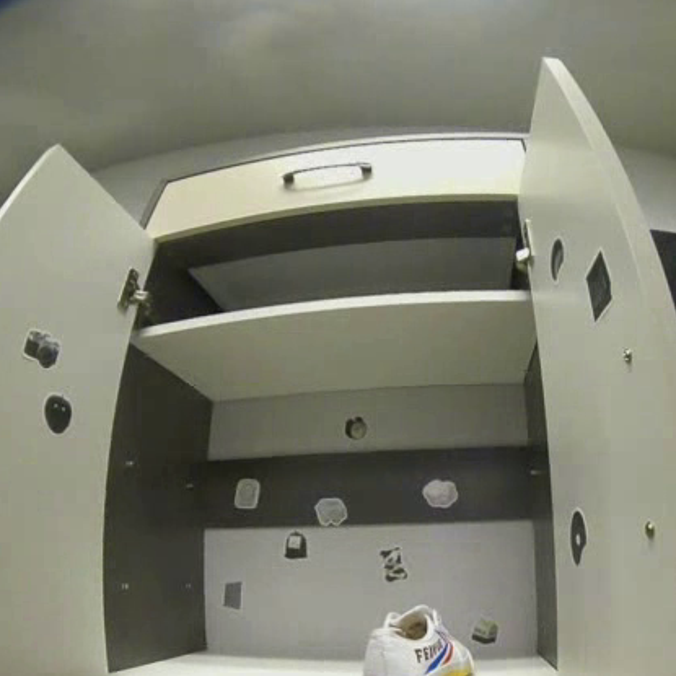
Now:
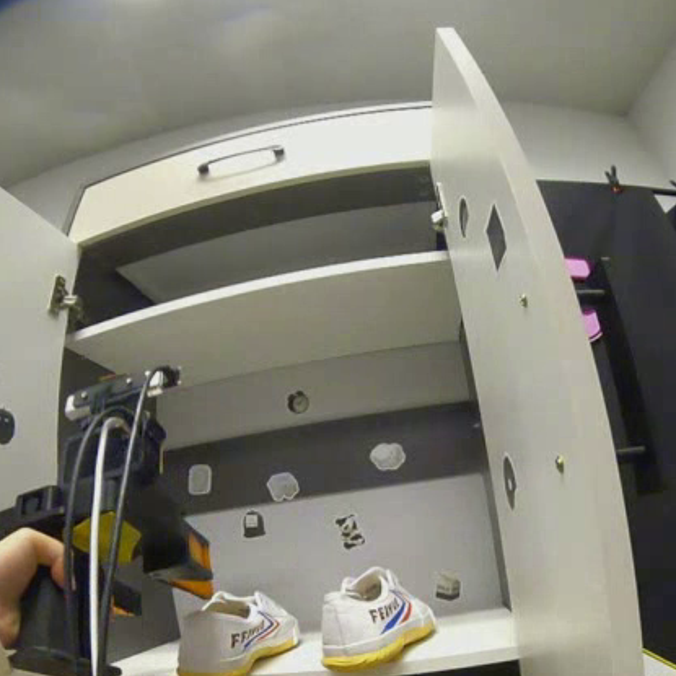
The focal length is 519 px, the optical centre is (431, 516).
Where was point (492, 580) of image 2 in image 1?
[529, 628]
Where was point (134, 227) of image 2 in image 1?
[213, 229]
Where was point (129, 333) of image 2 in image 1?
[197, 337]
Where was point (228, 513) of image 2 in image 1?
[272, 532]
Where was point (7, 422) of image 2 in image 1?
[63, 411]
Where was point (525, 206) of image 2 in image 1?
[640, 257]
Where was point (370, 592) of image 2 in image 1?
[414, 630]
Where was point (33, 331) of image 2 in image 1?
[100, 322]
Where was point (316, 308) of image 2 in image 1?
[391, 335]
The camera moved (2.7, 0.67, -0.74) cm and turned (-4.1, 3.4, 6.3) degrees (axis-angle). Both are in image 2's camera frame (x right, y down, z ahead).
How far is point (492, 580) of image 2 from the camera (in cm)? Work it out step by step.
In image 1: (529, 628)
Lens distortion: too large to triangulate
Depth by eye ≈ 75.6 cm
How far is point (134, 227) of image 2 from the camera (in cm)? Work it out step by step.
In image 1: (213, 229)
Lens distortion: too large to triangulate
Depth by eye ≈ 48.1 cm
